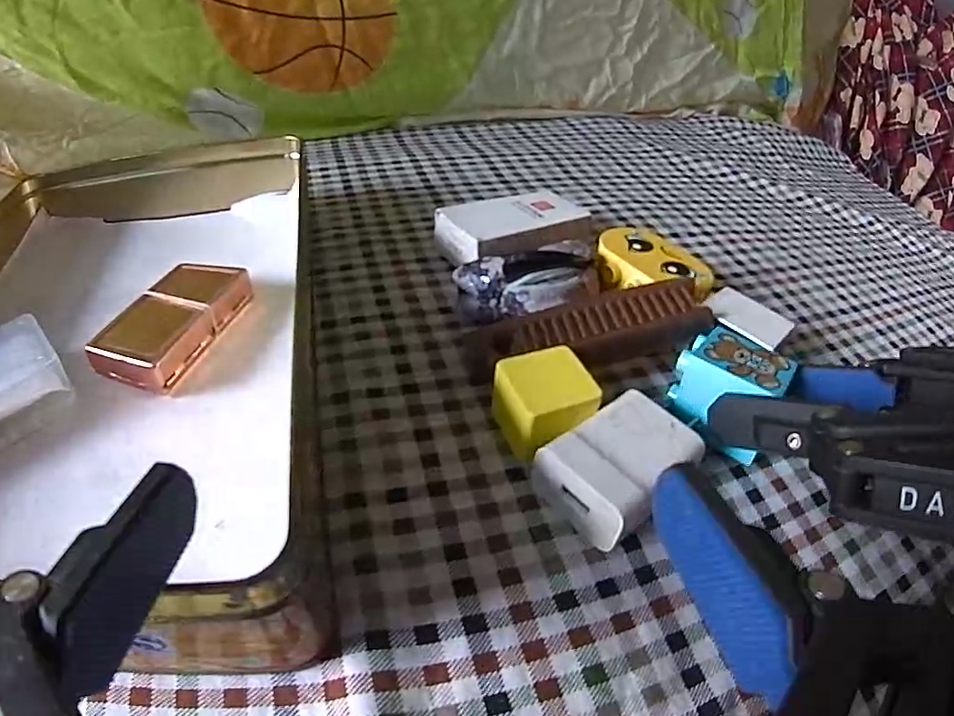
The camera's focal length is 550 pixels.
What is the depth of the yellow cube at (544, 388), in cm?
19.0
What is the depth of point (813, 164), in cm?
47.4
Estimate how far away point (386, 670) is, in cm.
12.2
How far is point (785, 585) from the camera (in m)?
0.063
